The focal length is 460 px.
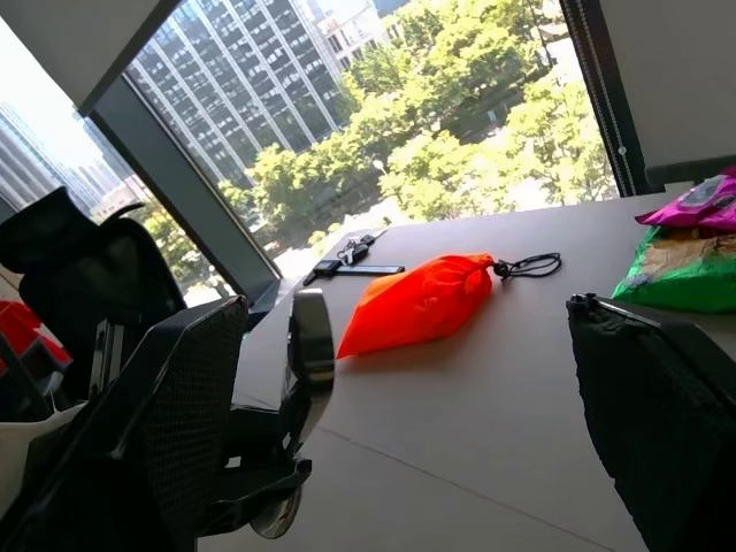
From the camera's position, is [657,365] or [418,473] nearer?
[657,365]

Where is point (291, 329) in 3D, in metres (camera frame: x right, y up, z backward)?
(-0.025, -0.016, -0.150)

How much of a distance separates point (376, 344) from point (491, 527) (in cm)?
24.9

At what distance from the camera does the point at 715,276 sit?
0.341m

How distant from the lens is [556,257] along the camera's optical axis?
1.674 ft

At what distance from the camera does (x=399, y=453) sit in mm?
410

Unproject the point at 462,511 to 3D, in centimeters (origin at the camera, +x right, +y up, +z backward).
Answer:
(7.1, -16.9, -33.6)

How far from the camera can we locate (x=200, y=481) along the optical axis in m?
0.073

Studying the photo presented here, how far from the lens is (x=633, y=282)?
38.9 centimetres

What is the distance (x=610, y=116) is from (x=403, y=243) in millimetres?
352

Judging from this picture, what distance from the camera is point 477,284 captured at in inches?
19.91

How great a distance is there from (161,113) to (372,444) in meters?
1.505

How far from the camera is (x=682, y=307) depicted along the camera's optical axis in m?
0.363

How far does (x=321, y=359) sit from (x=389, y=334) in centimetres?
37.9

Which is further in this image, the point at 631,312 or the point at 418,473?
the point at 418,473

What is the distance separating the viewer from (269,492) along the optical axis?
16.5cm

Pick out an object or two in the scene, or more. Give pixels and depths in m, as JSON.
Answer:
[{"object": "orange bag", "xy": [427, 301], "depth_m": 0.492}]

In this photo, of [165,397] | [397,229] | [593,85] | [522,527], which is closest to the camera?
[165,397]
